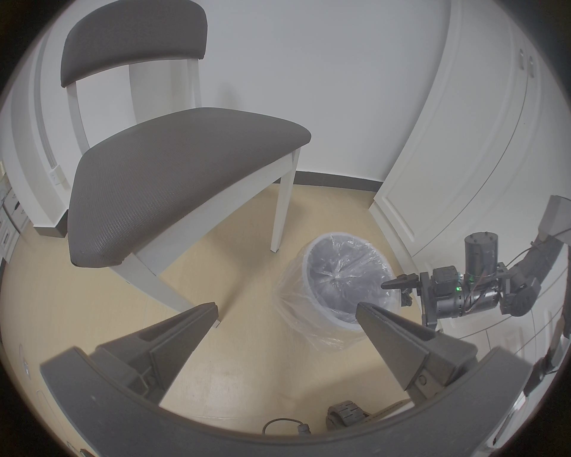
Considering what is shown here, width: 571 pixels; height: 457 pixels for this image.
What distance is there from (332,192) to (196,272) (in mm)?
846

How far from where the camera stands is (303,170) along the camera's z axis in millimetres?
851

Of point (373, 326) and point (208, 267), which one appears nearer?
point (373, 326)

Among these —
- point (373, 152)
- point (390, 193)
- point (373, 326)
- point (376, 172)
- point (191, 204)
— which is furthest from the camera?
point (376, 172)

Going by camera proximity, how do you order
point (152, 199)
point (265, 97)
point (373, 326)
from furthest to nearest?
1. point (265, 97)
2. point (152, 199)
3. point (373, 326)

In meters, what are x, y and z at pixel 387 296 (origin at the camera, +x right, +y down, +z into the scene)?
(0.236, 0.157, 0.300)

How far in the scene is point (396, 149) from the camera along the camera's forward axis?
0.775 m

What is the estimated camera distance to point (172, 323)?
56mm

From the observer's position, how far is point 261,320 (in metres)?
0.424

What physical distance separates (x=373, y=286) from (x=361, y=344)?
253 millimetres

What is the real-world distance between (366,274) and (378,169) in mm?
858

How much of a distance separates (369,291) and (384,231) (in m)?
0.544

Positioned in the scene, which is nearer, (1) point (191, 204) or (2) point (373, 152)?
(1) point (191, 204)

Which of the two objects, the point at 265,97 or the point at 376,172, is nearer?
the point at 265,97

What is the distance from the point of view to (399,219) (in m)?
0.636

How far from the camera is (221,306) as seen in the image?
1.412 ft

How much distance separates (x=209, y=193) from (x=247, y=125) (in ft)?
0.558

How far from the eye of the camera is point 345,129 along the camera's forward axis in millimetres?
683

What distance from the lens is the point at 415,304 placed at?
1.677 feet

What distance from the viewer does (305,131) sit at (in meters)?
0.261

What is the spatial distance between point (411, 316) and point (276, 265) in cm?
61.7

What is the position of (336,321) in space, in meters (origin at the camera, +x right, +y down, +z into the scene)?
(0.091, 0.166, 0.242)

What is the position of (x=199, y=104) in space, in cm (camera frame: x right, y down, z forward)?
(-25.7, -37.2, 34.2)
